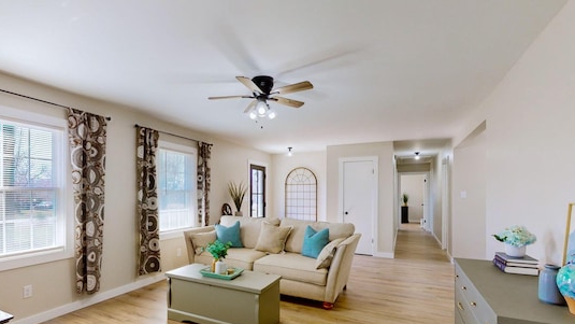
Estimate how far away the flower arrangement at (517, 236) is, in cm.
194.9
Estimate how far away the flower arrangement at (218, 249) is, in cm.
304.5
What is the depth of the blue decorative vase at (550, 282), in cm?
142.8
